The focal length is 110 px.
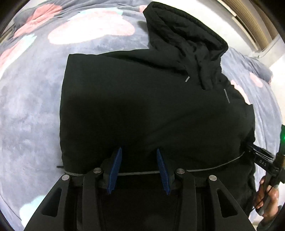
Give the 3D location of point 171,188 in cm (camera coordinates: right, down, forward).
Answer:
(2.1, 4.7, 6.3)

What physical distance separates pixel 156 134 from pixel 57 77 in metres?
0.172

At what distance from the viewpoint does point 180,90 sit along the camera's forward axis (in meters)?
0.155

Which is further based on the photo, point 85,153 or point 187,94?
point 187,94

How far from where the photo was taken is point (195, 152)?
14.2 cm

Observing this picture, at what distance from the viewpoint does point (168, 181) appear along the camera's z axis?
0.070 m

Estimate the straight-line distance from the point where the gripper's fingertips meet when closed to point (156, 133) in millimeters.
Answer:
28

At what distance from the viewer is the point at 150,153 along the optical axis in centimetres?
12.7

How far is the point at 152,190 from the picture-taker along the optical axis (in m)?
0.111

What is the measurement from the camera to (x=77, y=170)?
0.098 meters

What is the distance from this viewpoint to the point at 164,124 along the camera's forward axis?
13.6 centimetres

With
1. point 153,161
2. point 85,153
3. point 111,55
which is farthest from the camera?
point 111,55

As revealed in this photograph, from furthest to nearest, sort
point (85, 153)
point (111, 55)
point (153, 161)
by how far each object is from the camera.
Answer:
point (111, 55), point (153, 161), point (85, 153)

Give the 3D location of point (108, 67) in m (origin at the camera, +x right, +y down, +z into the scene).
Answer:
(-0.043, -0.070, 0.129)

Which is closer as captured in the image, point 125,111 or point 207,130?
point 125,111

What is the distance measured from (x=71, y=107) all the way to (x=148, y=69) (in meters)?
0.115

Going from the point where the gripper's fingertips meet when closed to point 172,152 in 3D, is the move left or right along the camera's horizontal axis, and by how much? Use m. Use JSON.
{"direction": "right", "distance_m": 0.040}

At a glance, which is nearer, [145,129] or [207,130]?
[145,129]

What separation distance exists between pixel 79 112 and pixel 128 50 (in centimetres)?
14.5

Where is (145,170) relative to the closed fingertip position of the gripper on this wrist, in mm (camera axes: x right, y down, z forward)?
(6, 25, -8)

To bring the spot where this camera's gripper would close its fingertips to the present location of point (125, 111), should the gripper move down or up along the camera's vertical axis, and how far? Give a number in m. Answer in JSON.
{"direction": "up", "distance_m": 0.045}

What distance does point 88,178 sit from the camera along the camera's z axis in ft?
0.213

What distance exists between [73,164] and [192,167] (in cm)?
15.7

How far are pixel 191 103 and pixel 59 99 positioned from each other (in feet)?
0.649

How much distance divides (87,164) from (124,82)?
106mm

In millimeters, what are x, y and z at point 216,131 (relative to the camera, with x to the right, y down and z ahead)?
(128, 18, 155)

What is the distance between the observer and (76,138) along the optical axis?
104mm
